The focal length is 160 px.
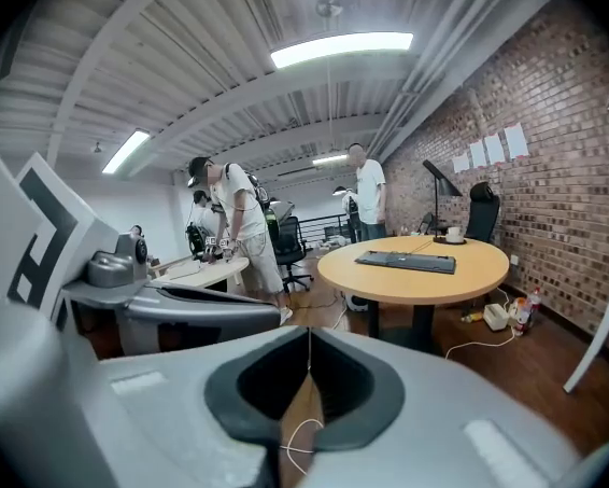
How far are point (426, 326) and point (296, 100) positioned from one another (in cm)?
327.1

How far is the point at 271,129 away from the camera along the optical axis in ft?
9.837

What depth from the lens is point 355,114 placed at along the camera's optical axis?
2.779 meters

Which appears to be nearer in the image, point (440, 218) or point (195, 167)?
point (195, 167)

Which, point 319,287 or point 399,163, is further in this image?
point 399,163

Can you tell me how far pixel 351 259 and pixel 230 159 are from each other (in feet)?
12.510

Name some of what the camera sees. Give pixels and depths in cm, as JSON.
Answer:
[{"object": "keyboard", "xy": [405, 260], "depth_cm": 63.8}]

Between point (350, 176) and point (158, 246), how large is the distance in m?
5.435

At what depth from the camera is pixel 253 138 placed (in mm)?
3191

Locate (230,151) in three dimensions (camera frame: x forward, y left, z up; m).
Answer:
(3.359, 1.736, 2.170)

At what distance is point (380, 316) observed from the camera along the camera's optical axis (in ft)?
4.654

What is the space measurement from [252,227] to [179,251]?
336.0 cm

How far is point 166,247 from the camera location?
10.387ft

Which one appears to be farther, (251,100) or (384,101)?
(384,101)

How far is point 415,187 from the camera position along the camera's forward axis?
2.845m

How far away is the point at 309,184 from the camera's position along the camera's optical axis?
496.8cm

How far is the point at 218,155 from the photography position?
3.415m

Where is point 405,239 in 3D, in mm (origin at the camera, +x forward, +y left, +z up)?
(1107, -757, 34)
